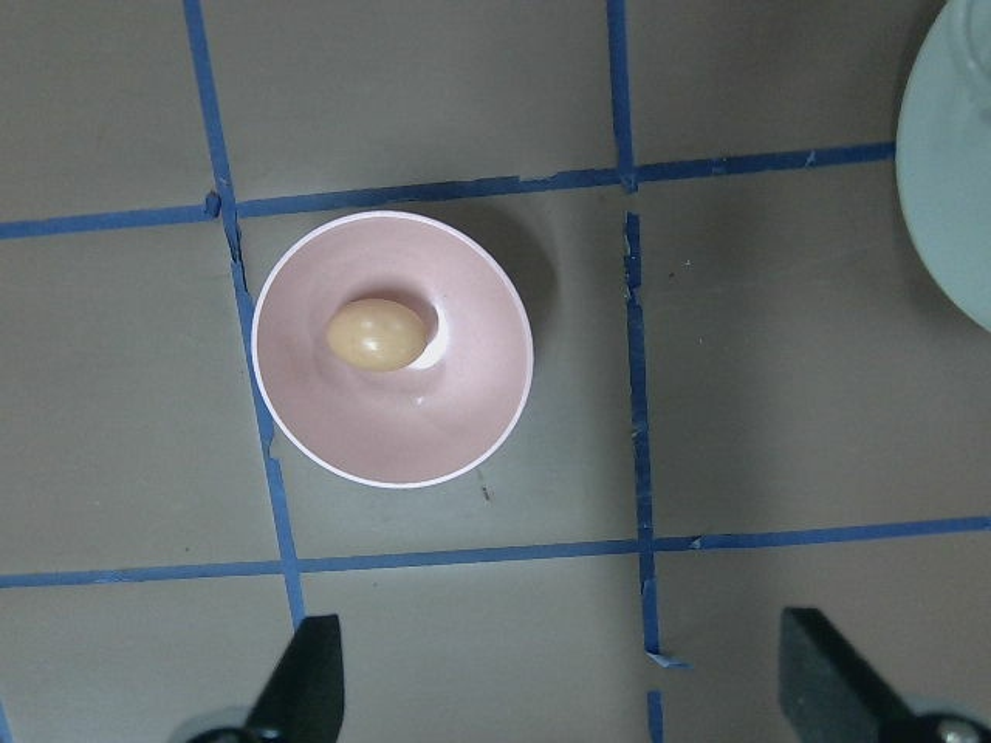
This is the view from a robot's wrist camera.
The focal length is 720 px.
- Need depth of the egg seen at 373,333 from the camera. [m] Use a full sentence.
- The egg seen at 373,333 appears at a camera distance of 0.399 m.
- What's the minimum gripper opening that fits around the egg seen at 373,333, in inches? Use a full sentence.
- Edge to edge, the egg seen at 373,333 spans 2.2 in.
